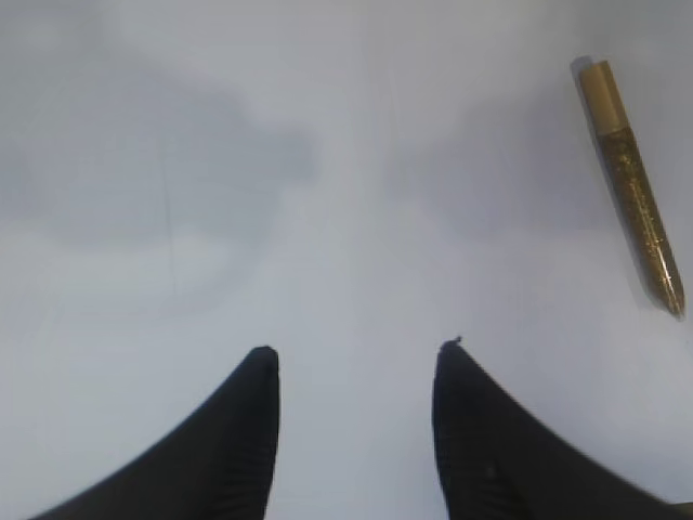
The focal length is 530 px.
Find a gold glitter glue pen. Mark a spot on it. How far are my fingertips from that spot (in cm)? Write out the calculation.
Where the fingertips would meet: at (356, 382), depth: about 12.0 cm
Gold glitter glue pen: at (629, 184), depth: about 24.6 cm
Ahead = object depth - fingertip depth = 24.6 - 12.0 = 12.6 cm
Right of the fingertips: about 12.7 cm
Down from the fingertips: about -5.8 cm
Distance = sqrt(ahead^2 + right^2 + down^2) = sqrt(12.6^2 + 12.7^2 + (-5.8)^2) = 18.8 cm
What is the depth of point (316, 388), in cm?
24.4
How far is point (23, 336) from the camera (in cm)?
22.5
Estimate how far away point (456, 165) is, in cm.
24.3
